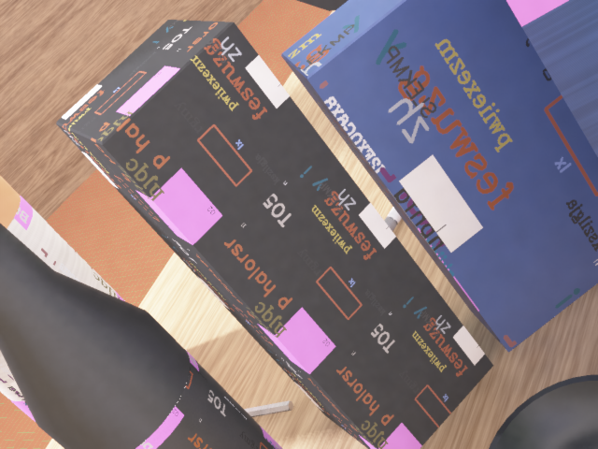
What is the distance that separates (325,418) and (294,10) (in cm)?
375.7

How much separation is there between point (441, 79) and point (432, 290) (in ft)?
0.310

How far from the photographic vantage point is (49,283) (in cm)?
34.7

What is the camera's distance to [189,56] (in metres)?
0.352

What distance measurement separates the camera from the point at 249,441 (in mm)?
390

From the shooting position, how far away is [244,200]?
14.54 inches

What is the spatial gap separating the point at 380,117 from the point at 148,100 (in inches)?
3.78

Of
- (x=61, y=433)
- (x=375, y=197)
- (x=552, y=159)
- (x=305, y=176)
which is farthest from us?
(x=375, y=197)

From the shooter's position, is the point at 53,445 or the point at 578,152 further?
the point at 53,445

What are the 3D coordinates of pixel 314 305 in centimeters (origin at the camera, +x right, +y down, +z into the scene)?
(0.6, 3.3, 39.4)

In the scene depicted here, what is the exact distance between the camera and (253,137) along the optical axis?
0.366 metres

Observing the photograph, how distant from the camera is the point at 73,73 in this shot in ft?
13.275

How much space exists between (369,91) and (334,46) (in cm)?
2.2

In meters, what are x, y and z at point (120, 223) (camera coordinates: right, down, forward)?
(-0.662, -0.005, 3.523)

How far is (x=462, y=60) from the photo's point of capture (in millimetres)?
384

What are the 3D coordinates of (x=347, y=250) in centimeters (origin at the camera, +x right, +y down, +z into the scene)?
(2.0, 1.1, 39.6)

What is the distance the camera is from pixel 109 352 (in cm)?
34.9

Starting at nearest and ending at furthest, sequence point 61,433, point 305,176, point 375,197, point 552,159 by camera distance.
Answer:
point 61,433
point 305,176
point 552,159
point 375,197

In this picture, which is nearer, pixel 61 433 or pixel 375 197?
pixel 61 433

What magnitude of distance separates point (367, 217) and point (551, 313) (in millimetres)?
111

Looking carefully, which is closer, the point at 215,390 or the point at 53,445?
the point at 215,390

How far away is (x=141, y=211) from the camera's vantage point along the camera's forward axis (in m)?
0.410

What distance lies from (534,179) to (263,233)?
125mm
